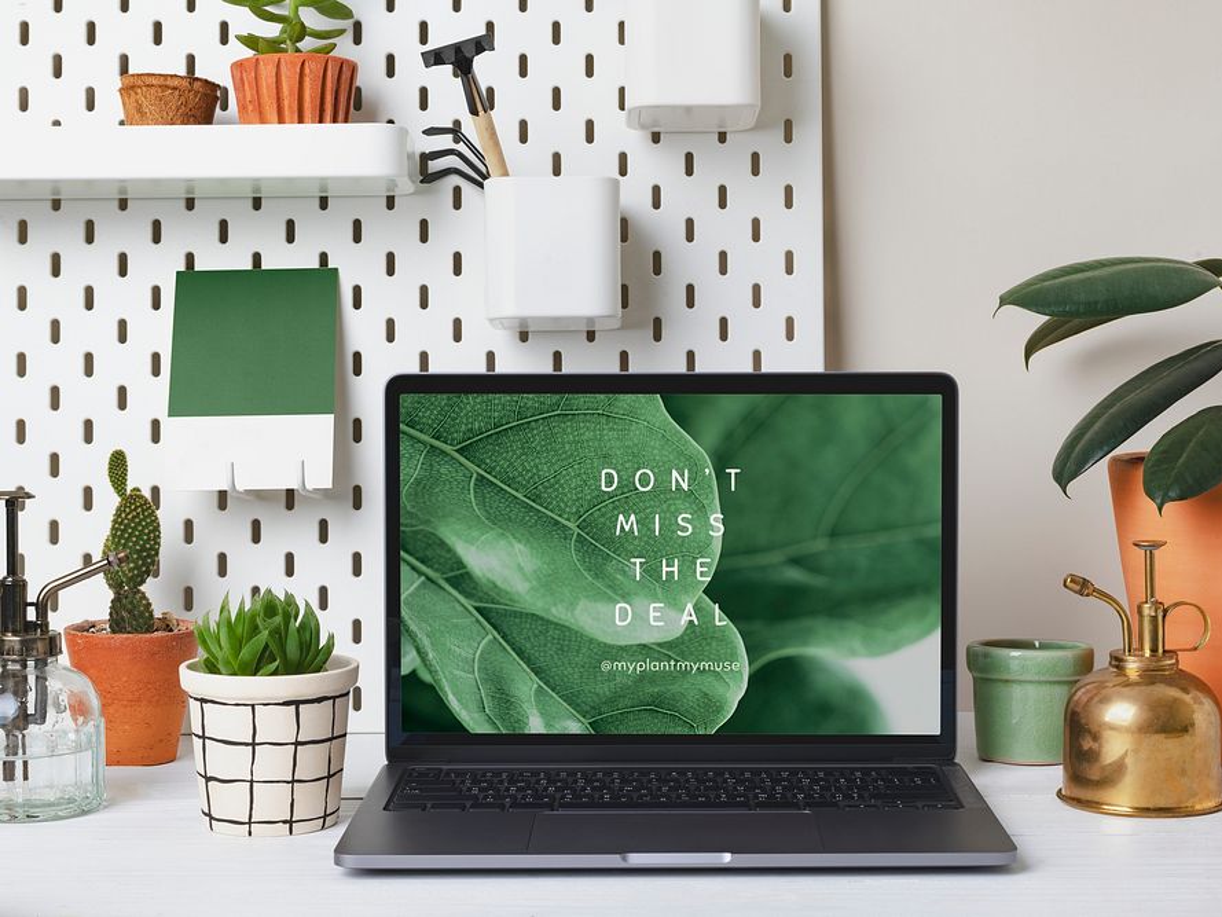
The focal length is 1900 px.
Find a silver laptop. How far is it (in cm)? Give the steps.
Position in the image: (670, 628)
Edges: (389, 628), (950, 623)
Size in the image = √((950 - 389)² + (628 - 623)²) = 561 px
True size ≈ 31.1 cm
Depth = focal length · true size / size in the image = 1900 · 31.1 / 561 = 105.3 cm
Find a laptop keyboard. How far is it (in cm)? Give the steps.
Position in the image: (671, 791)
Edges: (395, 791), (947, 787)
Size in the image = √((947 - 395)² + (791 - 787)²) = 552 px
True size ≈ 28.6 cm
Depth = focal length · true size / size in the image = 1900 · 28.6 / 552 = 98.4 cm
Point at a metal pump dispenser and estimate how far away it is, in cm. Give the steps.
Position in the image: (1142, 718)
Edges: (1137, 542), (1145, 817)
Size in the image = √((1145 - 1137)² + (817 - 542)²) = 275 px
True size ≈ 14.1 cm
Depth = focal length · true size / size in the image = 1900 · 14.1 / 275 = 97.4 cm
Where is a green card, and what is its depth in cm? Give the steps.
Position in the image: (254, 343)
Edges: (172, 365), (337, 322)
Size in the image = √((337 - 172)² + (365 - 322)²) = 171 px
True size ≈ 10.6 cm
Depth = focal length · true size / size in the image = 1900 · 10.6 / 171 = 117.8 cm
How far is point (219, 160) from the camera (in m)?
1.106
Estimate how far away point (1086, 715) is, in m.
0.983
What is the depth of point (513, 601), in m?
1.056
